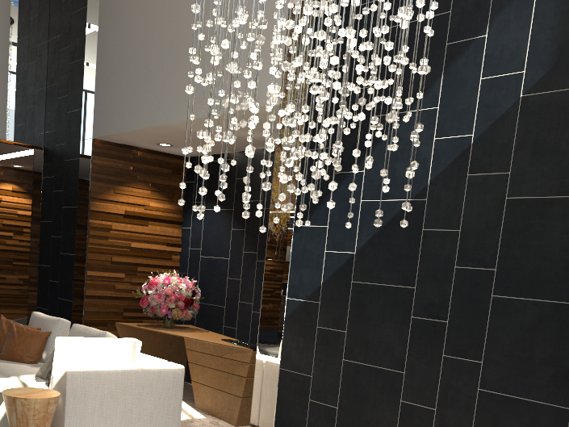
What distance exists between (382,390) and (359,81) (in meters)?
1.99

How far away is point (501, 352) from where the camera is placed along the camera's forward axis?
13.3 feet

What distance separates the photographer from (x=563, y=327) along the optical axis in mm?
3816

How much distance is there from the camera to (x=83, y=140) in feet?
27.4

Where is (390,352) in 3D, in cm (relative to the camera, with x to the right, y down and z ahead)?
(71, 92, 465)

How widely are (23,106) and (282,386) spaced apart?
560cm

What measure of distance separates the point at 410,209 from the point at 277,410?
91.4 inches

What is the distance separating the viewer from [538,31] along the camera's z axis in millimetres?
4243

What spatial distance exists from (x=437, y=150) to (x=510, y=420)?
5.66 ft

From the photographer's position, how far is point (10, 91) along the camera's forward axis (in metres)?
8.95

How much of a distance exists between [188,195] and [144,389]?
4.03m

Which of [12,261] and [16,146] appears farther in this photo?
[12,261]

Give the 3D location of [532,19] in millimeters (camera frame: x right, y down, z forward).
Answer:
(1354, -1023, 4289)

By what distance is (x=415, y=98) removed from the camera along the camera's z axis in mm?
4813

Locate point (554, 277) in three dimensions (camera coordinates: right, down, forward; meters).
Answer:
(1.47, 0.35, 3.91)

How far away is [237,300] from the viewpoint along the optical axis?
7969 millimetres

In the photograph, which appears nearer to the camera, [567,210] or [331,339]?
[567,210]

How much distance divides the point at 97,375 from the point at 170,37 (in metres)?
3.55

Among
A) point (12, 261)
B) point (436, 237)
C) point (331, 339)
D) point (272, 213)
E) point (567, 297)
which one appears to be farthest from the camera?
point (12, 261)

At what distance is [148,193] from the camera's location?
8.65 meters

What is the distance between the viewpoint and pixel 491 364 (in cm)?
409

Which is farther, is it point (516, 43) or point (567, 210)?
point (516, 43)

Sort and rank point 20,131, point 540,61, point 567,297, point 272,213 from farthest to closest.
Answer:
point 20,131
point 272,213
point 540,61
point 567,297
